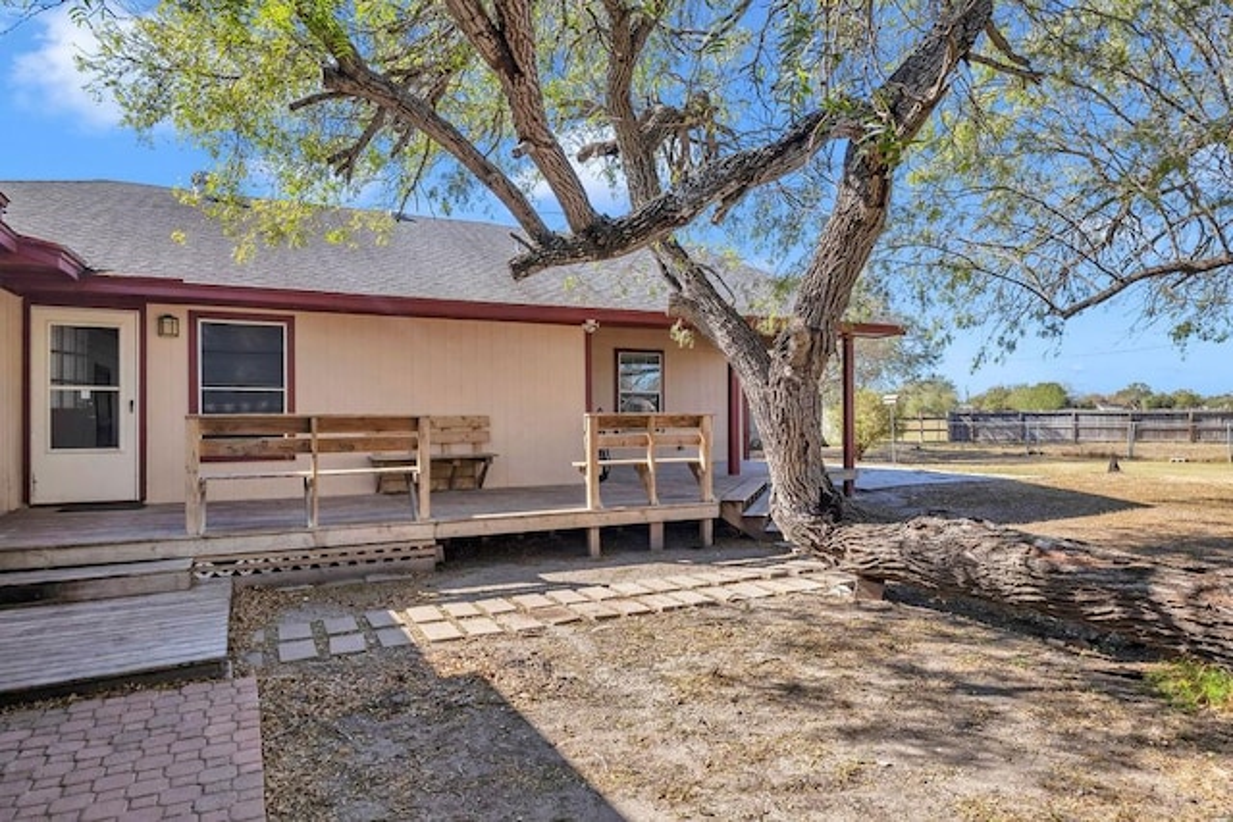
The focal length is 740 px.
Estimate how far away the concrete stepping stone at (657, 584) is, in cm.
592.2
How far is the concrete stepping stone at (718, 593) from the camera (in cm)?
567.2
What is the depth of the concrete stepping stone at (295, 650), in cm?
431.1
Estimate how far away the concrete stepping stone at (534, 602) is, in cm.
546.5
